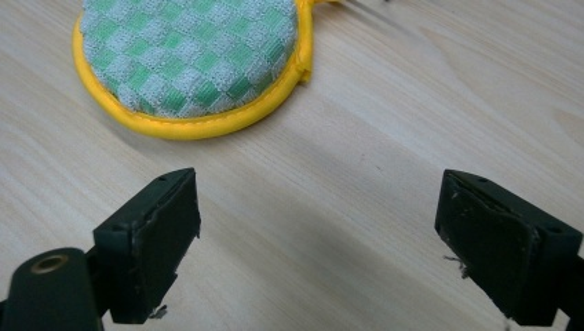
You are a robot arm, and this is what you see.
What's the distance from my viewpoint to the pot holder at pixel column 192, row 58, in millimetres? A rough figure will do. Just the number. 139
What's the distance from my viewpoint to the spot at column 298, row 214, in millimetres? A rough figure will do. Just the number. 152
What's the distance from my viewpoint to the spot at column 440, row 65, in millimetres? A rough figure will do. Just the number. 171
What's the distance from my viewpoint to the spot at column 18, row 179, in millimetres? A rough figure will do. Just the number. 157
What's the distance from my viewpoint to the spot at column 44, row 113, in millimetres? A rough figure will do. Just the number. 166
What's the distance from my viewpoint to the spot at column 522, row 26, in millimetres? A rough figure will do. Just the number. 177
